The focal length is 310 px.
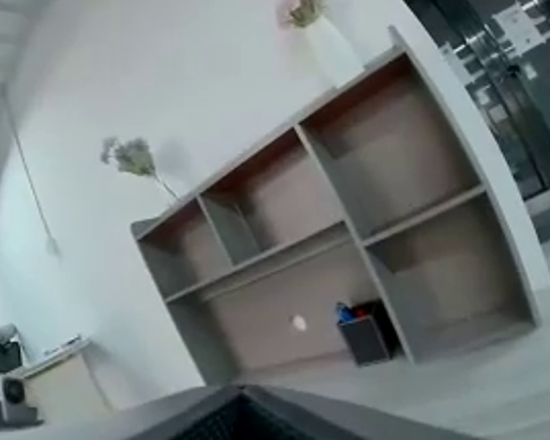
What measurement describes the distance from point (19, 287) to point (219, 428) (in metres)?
2.858

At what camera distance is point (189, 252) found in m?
0.952

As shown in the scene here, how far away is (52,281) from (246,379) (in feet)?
4.976

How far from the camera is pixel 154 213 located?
1.037 m

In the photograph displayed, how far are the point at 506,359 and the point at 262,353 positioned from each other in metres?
0.659

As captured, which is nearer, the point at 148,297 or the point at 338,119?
the point at 338,119

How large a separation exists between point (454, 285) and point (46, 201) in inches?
74.41

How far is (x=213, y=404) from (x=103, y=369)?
1.871 metres

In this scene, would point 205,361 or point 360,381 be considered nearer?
point 360,381

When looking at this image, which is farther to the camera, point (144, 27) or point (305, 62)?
point (144, 27)

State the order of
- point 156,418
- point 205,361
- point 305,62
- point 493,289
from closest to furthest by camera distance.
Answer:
point 156,418
point 493,289
point 305,62
point 205,361

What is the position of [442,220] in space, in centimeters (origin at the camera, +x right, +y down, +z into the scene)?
(34.9, -0.2, 61.3)

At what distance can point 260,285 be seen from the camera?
85.3 cm

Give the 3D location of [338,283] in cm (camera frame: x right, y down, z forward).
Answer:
(15.7, 15.5, 74.9)

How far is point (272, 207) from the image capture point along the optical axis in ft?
2.625

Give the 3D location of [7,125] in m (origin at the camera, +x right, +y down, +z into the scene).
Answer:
(-1.824, -0.682, 1.637)

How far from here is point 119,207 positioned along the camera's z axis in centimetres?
113.3

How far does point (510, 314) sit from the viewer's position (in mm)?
536

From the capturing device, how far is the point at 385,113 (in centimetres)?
62.4

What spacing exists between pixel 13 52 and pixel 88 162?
3.927 feet

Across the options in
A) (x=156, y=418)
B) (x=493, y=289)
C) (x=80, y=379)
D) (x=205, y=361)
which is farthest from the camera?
(x=80, y=379)

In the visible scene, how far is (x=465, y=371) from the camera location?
1.503 feet

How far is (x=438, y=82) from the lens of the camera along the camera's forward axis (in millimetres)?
591
